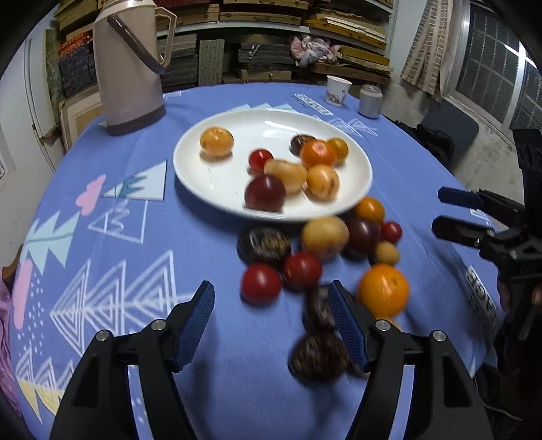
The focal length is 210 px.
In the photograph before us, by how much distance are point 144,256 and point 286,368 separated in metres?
0.162

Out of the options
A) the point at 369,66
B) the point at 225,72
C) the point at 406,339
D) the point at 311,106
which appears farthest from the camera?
the point at 225,72

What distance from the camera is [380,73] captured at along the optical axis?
1133 mm

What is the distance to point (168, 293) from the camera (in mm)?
156

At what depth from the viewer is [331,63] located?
3.455 ft

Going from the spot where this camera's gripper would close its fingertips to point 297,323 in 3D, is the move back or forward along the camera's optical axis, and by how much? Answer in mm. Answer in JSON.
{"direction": "forward", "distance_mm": 22}

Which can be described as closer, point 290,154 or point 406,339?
point 406,339

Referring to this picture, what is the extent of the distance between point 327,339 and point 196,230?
0.154 metres

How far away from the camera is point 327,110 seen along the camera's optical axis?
464mm

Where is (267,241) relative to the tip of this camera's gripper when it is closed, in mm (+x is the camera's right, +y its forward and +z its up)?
(-3, 44, 26)

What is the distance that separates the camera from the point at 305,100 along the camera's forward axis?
1.637 ft

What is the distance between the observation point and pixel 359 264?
0.191m

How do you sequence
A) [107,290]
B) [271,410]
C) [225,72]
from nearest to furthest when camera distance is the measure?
[271,410], [107,290], [225,72]

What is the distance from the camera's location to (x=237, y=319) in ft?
0.494

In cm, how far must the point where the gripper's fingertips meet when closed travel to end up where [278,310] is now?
4.1

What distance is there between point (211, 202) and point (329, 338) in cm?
14.6

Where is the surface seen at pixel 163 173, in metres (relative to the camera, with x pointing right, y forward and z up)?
(-0.150, 0.253, 0.080)

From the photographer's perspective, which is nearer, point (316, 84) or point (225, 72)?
point (316, 84)

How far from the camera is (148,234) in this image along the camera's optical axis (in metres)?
0.191

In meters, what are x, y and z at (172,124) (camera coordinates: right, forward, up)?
(-0.205, 0.355, 0.219)

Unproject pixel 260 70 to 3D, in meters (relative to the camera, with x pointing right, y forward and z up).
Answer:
(-0.077, 1.089, 1.068)

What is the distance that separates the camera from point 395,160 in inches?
13.28

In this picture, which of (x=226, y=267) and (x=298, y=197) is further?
(x=298, y=197)

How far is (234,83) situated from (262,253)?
55.31 inches

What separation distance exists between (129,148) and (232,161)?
223mm

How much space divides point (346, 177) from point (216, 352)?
251mm

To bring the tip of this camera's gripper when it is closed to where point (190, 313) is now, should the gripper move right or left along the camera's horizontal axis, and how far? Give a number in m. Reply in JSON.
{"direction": "left", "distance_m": 0.037}
